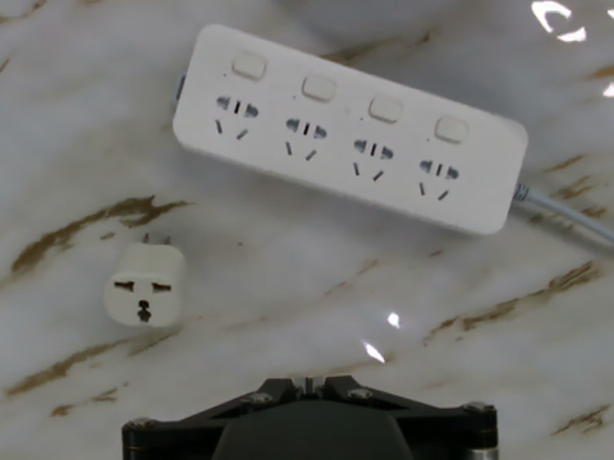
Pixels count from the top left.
[request] Held up as a printed transparency and seen from its reverse side, which side of the power strip located at (283,113) would the white plug located at (145,288) be on, left or right?
[reply] right
[request] If a report wrongly lists one of the power strip located at (283,113) or the white plug located at (145,288) as the smaller, which one does it list?
[reply] the power strip
[request] Would the power strip located at (283,113) have to move rightward in the image to sit directly above or below the white plug located at (145,288)?
[reply] no
[request] If you resized a life-size image of the white plug located at (145,288) to match the actual dimensions of the power strip located at (283,113), would you be shrinking it?
[reply] no
